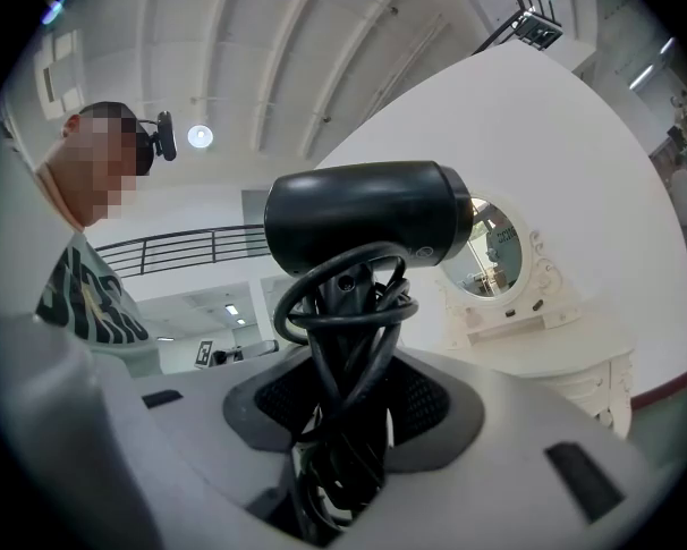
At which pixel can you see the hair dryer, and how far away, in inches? (365, 219), 3 inches
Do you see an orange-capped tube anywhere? No.
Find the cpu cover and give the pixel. Cpu cover not visible.
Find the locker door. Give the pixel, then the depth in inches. Not found.
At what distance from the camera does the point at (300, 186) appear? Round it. About 3 inches.
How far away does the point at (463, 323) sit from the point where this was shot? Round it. About 34 inches.
